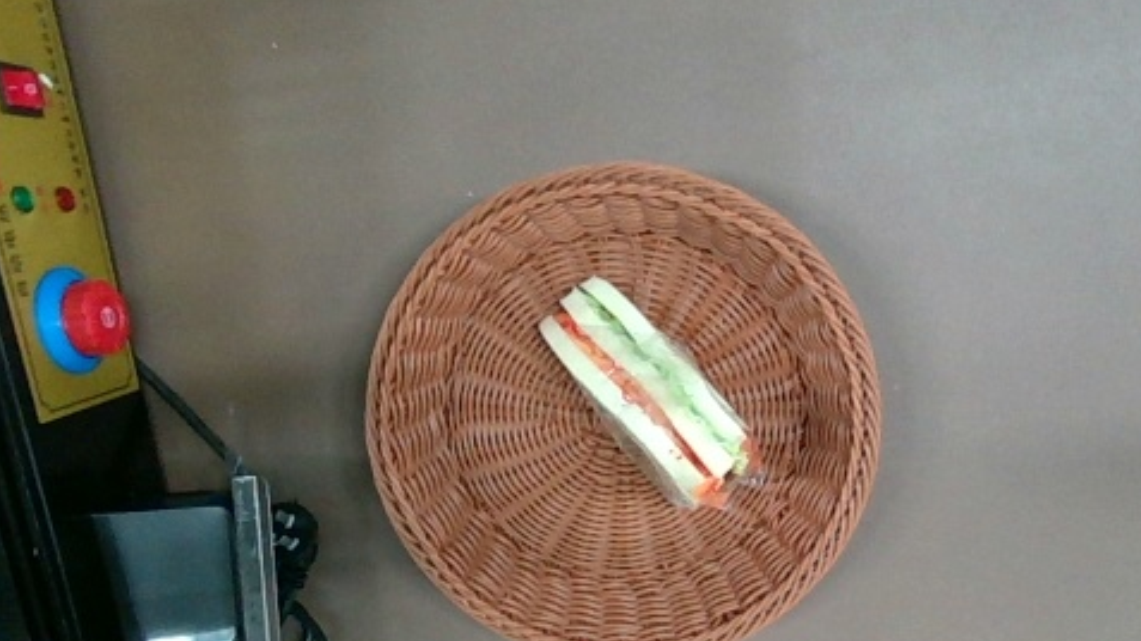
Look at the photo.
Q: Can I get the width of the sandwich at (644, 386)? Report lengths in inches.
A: It's about 2.1 in across.
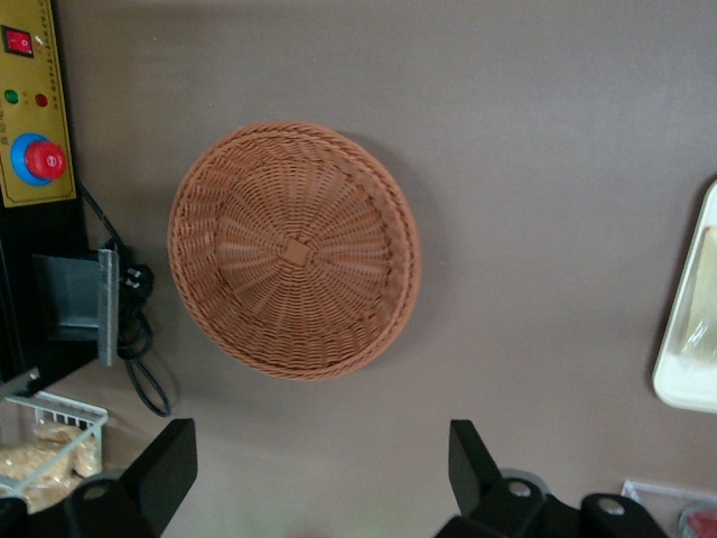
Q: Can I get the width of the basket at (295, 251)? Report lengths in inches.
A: It's about 11.4 in across.
